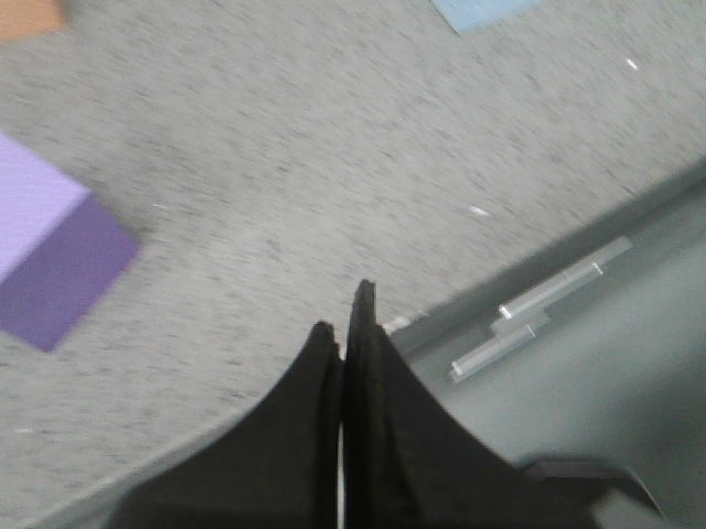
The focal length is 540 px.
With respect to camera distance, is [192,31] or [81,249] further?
[192,31]

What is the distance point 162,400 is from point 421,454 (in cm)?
19.0

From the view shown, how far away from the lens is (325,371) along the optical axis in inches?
3.92

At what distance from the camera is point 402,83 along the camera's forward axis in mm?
306

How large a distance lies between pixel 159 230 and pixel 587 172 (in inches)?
8.68

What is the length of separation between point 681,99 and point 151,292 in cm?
30.2

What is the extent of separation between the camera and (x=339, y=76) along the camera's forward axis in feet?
1.005

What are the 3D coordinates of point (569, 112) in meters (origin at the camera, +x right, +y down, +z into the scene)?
(0.119, -0.070, 0.301)

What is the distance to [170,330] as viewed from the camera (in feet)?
0.801

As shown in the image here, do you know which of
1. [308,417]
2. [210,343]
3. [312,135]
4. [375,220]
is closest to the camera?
[308,417]

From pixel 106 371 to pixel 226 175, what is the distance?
108 mm

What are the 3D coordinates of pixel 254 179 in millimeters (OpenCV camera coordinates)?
(-51, -31, 278)

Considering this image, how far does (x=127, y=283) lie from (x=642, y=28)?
32.5 centimetres

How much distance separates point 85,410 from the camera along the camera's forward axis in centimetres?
22.9

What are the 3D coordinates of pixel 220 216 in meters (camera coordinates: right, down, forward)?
(-0.066, -0.012, 0.268)

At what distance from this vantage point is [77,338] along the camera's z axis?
24.1 cm

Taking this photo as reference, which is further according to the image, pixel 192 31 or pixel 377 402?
pixel 192 31

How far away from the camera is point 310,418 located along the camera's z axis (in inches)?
3.11

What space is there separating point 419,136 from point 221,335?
146 mm

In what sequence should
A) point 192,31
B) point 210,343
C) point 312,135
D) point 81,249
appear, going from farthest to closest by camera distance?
point 192,31 → point 312,135 → point 210,343 → point 81,249

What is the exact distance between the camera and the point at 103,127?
0.288 m

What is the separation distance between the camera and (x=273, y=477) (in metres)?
0.062

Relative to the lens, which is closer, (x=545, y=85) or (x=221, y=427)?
(x=221, y=427)
